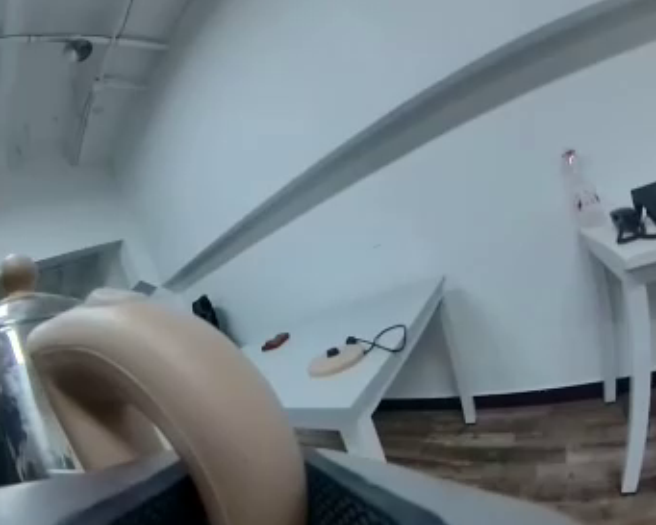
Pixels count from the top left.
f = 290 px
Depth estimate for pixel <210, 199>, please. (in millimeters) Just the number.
1829
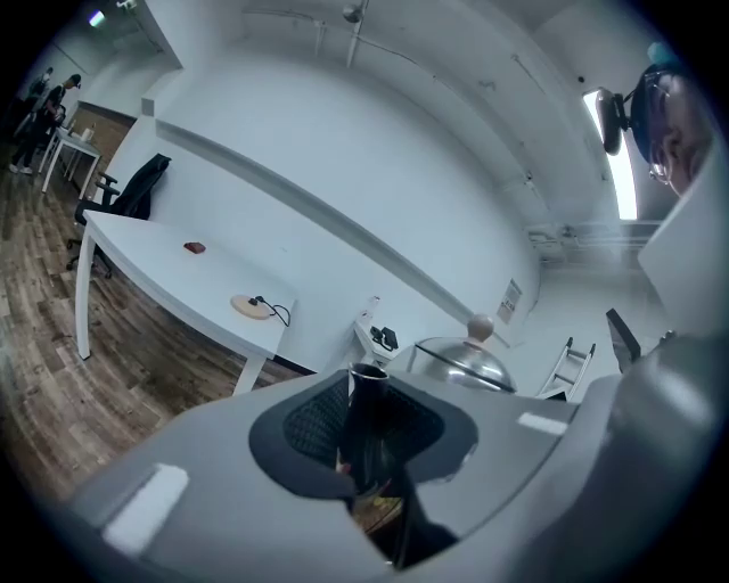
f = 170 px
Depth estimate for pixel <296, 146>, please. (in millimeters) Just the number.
1057
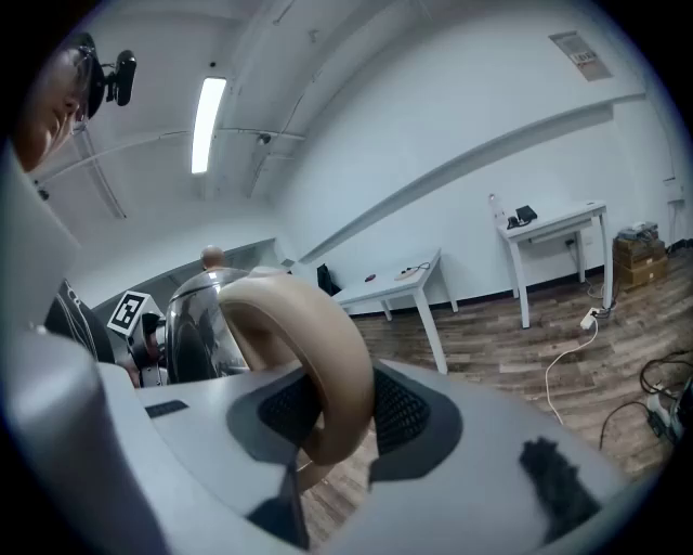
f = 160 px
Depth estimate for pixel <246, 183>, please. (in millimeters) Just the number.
2479
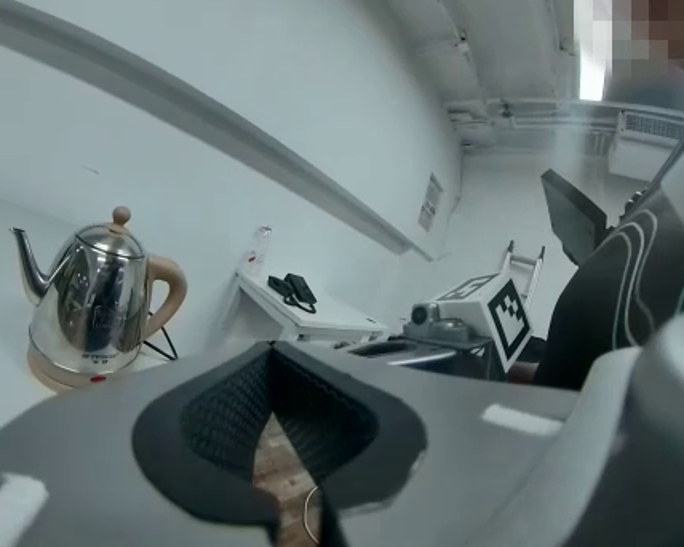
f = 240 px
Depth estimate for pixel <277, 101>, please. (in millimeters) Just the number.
930
